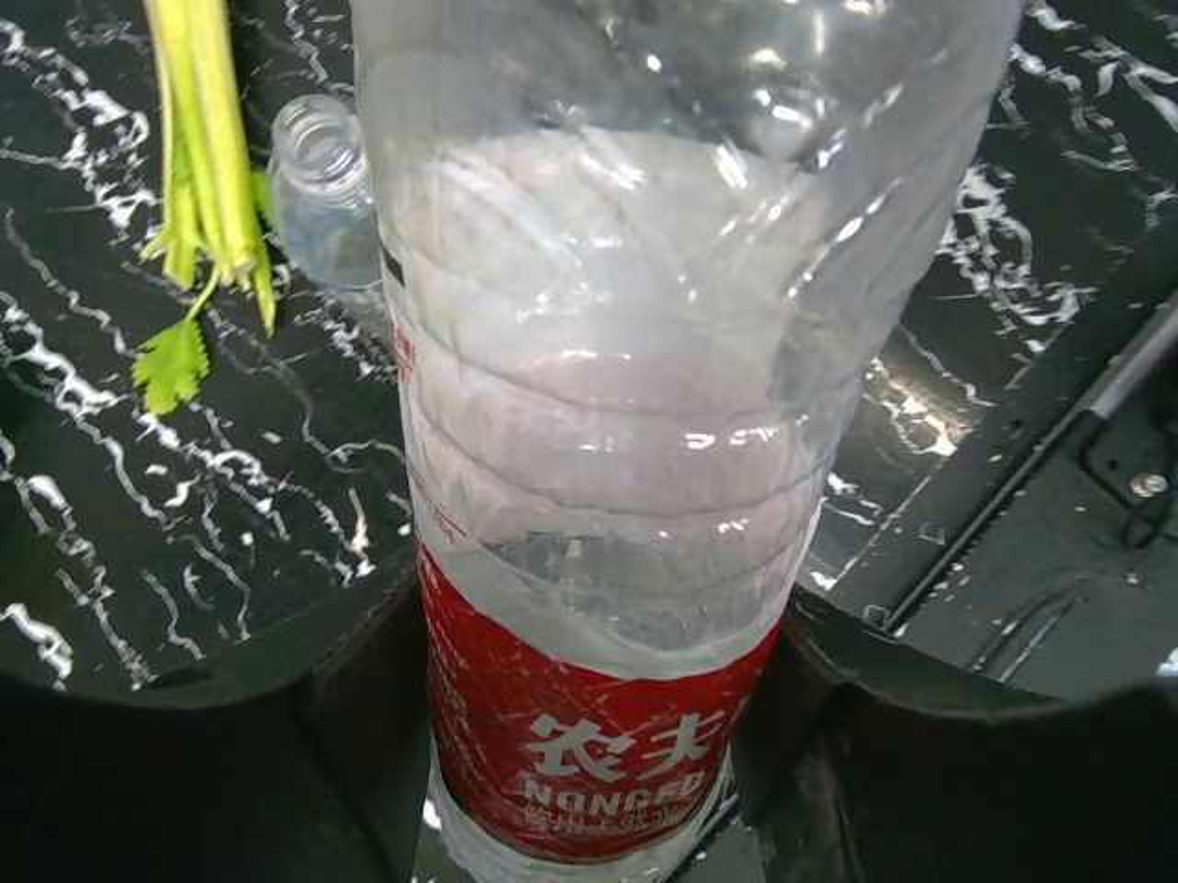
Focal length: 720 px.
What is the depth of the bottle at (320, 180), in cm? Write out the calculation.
True size ≈ 7.2 cm
Opposite edges: (309, 95), (335, 296)
Size in the image = √((335 − 309)² + (296 − 95)²) = 203 px
Distance = focal length × true size ÷ size in the image = 720 × 7.2 ÷ 203 = 25.5 cm
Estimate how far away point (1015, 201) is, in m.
0.436
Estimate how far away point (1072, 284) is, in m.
0.429
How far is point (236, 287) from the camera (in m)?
0.427
